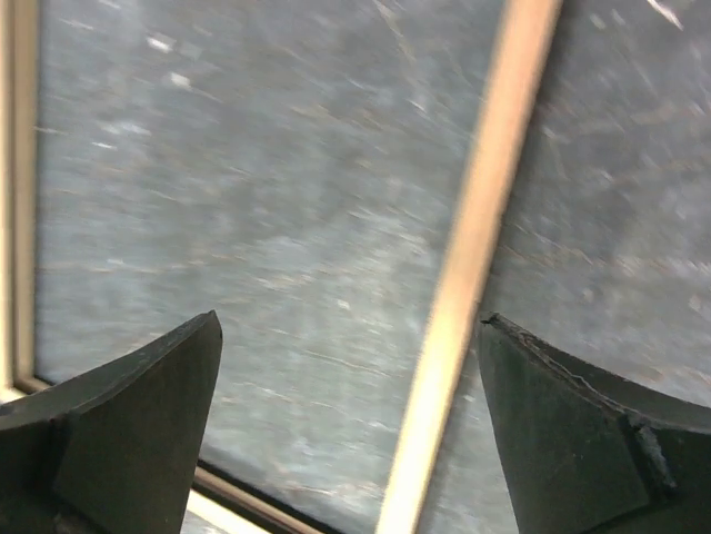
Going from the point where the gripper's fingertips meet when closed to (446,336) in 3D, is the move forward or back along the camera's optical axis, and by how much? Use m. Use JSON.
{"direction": "forward", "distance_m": 0.087}

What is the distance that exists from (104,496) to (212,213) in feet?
0.72

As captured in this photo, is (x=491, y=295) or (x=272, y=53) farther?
(x=272, y=53)

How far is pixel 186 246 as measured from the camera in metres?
0.29

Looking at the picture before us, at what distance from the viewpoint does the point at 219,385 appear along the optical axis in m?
0.30

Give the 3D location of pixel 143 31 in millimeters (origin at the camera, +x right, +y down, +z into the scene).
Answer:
(-124, -137, 278)

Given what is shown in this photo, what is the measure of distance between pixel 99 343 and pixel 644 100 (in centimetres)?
35.7

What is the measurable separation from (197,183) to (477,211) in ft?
0.54

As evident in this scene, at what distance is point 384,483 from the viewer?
26.8 centimetres

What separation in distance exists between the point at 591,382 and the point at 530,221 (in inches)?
5.31

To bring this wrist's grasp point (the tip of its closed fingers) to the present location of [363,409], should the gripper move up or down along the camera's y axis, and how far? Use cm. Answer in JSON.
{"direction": "down", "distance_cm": 6.2}

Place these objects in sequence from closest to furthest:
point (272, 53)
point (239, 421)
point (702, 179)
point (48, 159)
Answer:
point (702, 179) → point (272, 53) → point (239, 421) → point (48, 159)

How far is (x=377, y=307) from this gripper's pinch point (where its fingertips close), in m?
0.10

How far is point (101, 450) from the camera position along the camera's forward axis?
0.256 feet

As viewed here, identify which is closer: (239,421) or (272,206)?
(272,206)

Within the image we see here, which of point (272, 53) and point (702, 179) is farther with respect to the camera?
point (272, 53)

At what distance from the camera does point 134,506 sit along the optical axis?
0.09 metres

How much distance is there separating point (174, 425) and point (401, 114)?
0.567ft

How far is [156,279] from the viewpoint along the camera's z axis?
30.9 cm

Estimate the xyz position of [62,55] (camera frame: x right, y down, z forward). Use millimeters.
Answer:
(-189, -137, 307)

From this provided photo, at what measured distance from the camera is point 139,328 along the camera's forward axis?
0.32 meters

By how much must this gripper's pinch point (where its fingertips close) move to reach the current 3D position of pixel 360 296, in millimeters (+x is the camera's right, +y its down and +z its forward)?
(5, -2, 104)

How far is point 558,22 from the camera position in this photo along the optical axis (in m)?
0.20

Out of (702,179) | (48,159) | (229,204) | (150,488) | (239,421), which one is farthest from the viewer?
(48,159)

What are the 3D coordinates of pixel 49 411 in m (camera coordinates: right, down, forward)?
(-0.047, 0.022, 0.073)

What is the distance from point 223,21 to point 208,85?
34mm

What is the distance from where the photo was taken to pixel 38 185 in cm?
33.8
